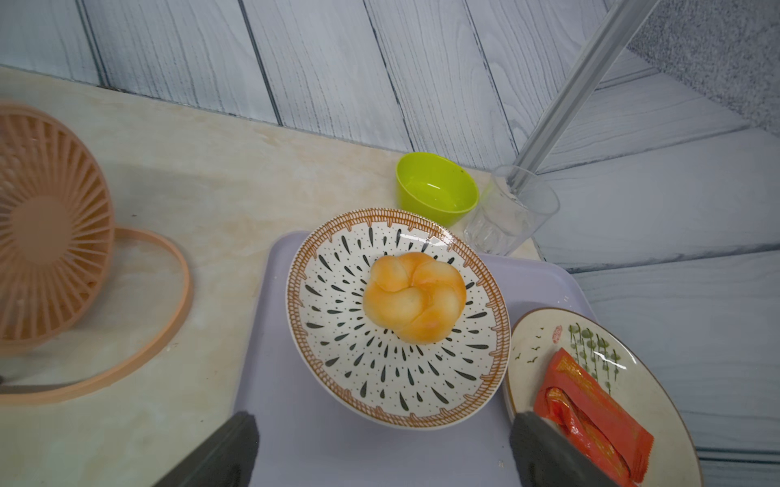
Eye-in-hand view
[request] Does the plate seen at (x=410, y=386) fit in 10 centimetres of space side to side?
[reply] No
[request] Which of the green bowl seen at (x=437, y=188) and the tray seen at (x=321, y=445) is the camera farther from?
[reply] The green bowl
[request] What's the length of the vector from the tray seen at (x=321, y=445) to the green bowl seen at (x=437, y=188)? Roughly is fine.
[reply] 32 centimetres
